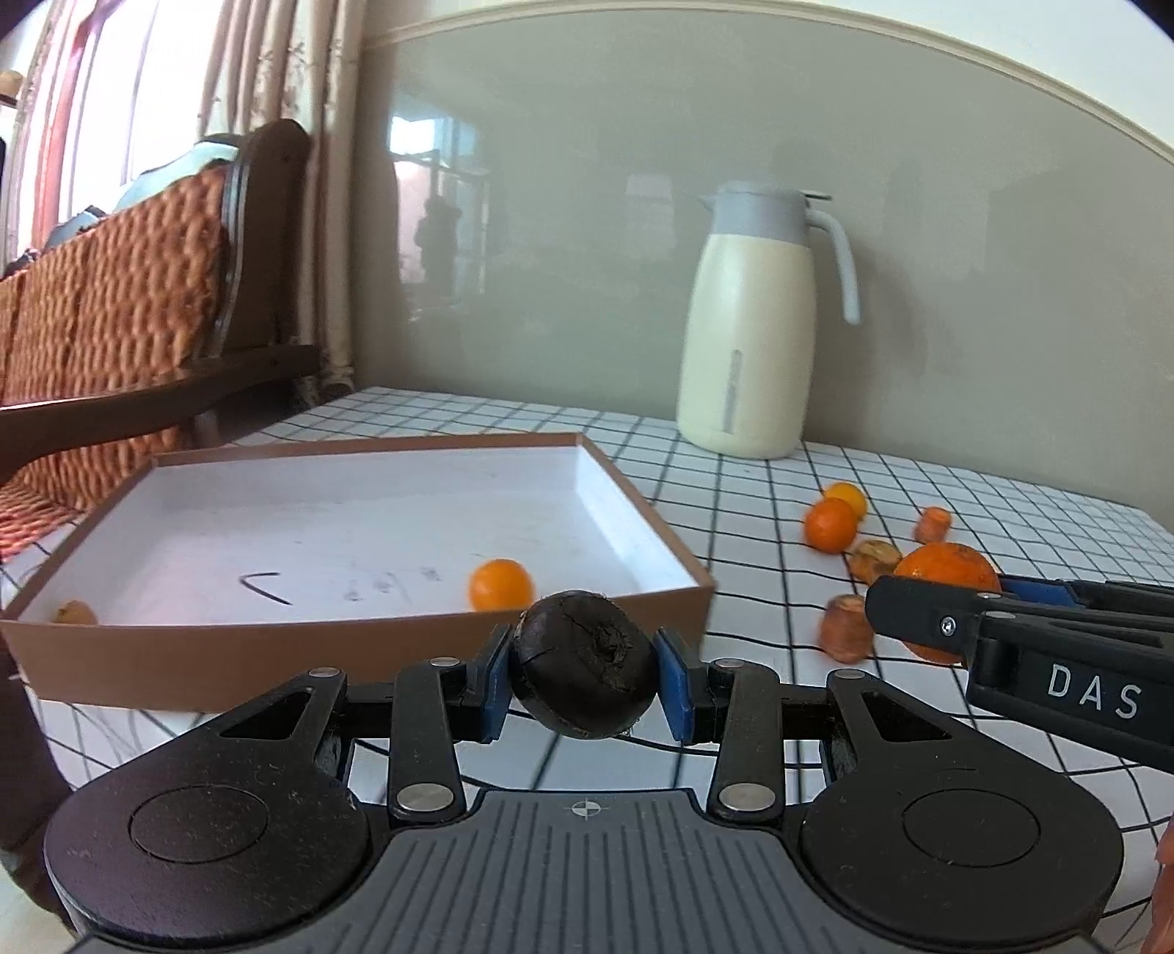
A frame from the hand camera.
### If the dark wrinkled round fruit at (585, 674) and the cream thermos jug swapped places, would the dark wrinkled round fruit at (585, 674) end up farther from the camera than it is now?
yes

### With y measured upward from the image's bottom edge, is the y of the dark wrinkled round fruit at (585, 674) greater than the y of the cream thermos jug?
no

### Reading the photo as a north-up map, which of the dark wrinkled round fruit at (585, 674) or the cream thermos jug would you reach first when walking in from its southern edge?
the dark wrinkled round fruit

